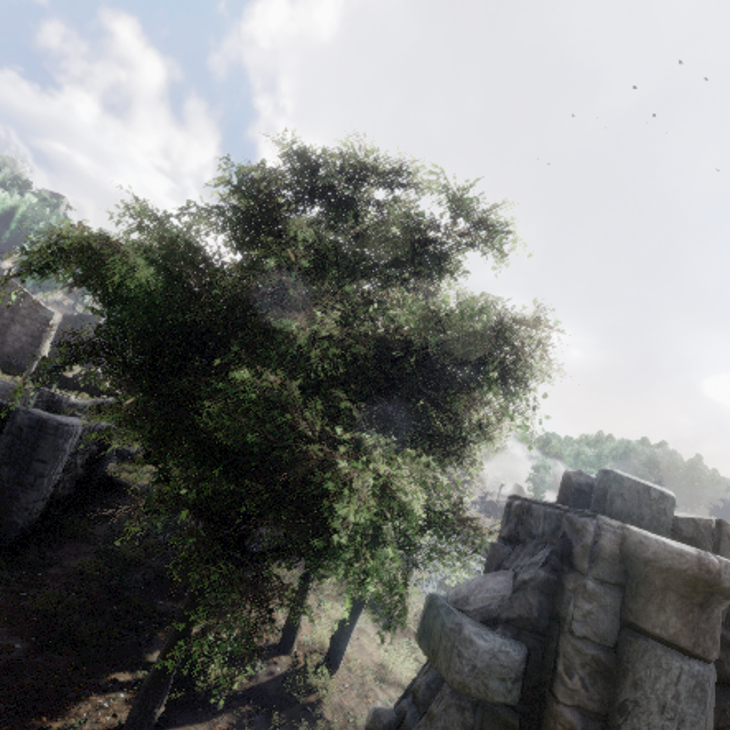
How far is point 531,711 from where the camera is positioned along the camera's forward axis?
3548 mm

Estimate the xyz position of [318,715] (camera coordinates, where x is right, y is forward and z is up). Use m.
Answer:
(-0.83, 10.63, -6.52)

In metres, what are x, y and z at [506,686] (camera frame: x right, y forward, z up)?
(0.90, 3.47, -1.99)

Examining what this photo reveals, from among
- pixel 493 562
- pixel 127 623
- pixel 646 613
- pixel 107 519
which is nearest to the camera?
pixel 646 613

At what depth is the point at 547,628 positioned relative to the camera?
143 inches

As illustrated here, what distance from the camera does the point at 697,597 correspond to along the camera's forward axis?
10.6ft

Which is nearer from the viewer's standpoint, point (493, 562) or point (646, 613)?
point (646, 613)

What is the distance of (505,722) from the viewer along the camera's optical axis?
3507 millimetres

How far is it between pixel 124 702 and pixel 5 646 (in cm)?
245

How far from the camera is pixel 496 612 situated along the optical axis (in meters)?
3.74

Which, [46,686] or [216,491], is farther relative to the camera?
[46,686]

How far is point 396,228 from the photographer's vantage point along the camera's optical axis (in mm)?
7630

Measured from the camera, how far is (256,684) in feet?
36.7

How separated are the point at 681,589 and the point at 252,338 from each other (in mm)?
4697

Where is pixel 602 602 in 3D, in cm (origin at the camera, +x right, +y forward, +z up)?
(151, 343, -148)

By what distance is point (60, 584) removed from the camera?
12.7 metres

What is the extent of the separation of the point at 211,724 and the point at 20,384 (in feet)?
22.1

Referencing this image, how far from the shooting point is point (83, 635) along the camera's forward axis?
10974 mm

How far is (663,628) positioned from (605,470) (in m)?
1.08

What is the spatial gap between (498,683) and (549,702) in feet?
1.05

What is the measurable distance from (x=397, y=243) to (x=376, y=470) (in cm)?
409

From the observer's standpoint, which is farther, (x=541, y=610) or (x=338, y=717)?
(x=338, y=717)

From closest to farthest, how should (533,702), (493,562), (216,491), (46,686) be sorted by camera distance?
(533,702) → (493,562) → (216,491) → (46,686)
